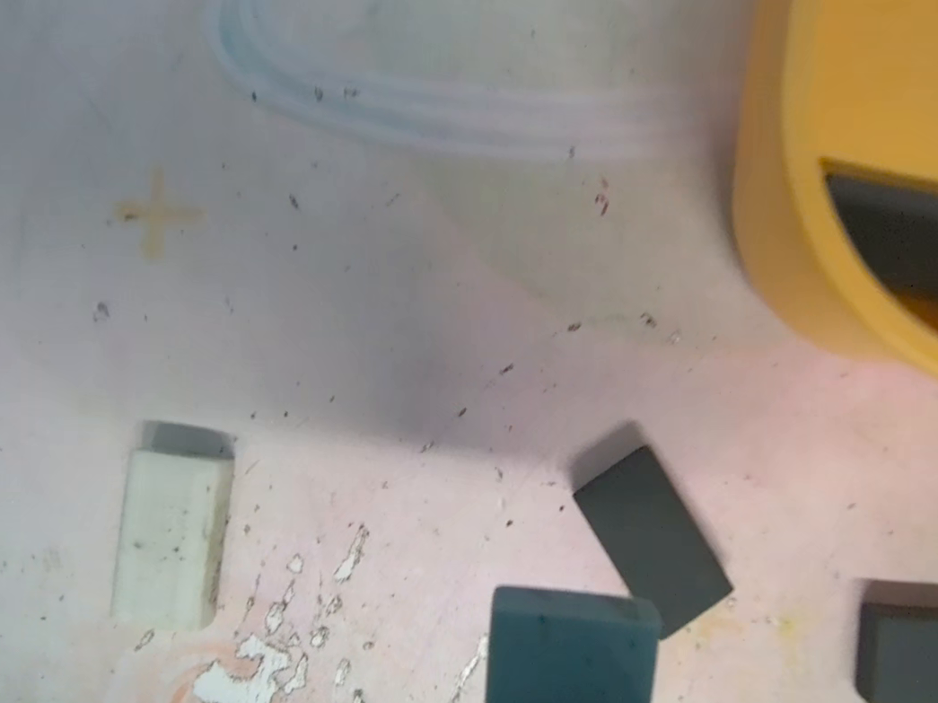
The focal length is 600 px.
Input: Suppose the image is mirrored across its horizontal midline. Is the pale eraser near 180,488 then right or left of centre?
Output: left
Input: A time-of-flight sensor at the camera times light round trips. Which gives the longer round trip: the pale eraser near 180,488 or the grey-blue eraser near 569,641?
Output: the pale eraser
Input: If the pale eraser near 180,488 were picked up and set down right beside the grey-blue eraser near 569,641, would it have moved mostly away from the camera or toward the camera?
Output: toward the camera
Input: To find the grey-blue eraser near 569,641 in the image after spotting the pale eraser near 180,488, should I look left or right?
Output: right
